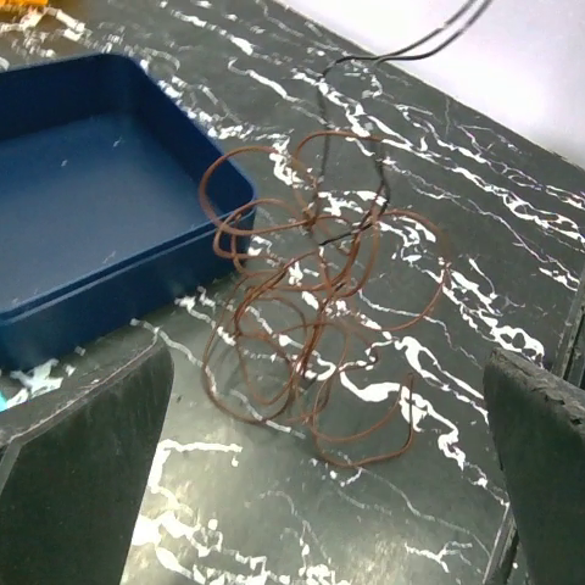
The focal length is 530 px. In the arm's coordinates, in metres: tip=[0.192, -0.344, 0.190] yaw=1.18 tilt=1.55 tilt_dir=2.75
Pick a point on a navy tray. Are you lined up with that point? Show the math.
Navy tray: at (42, 161)
Going straight down, the gripper lands at: (244, 525)
Gap right in the picture ≈ -0.178 m
Gap up in the picture ≈ 0.239 m
Picture right, in the arm's axes = (cos(yaw), sin(yaw)) = (cos(1.18), sin(1.18)) = (0.381, 0.925)
Picture up, in the arm's axes = (-sin(yaw), cos(yaw)) = (-0.925, 0.381)
Move = gap right * picture right + gap up * picture up = -0.178 * (0.381, 0.925) + 0.239 * (-0.925, 0.381) = (-0.289, -0.074) m
Target = tip + move = (0.192, -0.344) + (-0.289, -0.074) = (-0.097, -0.418) m
Distance to move = sqrt((-0.289)^2 + (-0.074)^2) = 0.298 m
Lined up (within 0.02 m)? 0.298 >= 0.02, so no
